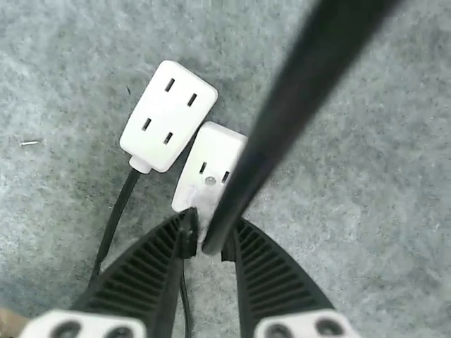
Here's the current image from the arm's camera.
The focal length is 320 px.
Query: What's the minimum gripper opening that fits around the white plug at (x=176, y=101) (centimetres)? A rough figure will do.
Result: about 3 cm
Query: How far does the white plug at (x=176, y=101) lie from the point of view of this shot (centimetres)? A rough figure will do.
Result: about 15 cm
